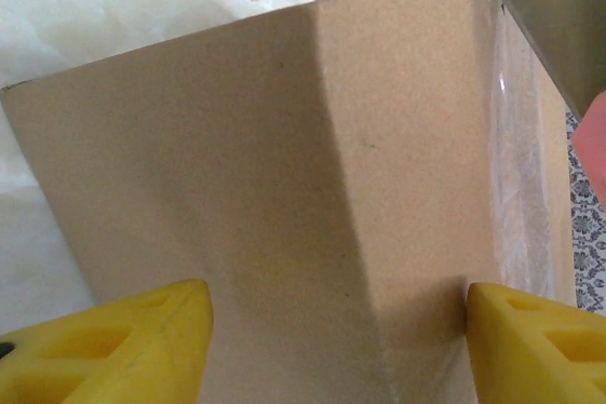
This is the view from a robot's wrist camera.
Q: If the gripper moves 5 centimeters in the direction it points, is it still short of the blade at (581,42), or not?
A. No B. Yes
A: A
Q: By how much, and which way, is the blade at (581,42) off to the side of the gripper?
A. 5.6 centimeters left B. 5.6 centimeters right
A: B
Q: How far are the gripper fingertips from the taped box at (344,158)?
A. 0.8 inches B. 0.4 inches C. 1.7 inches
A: C
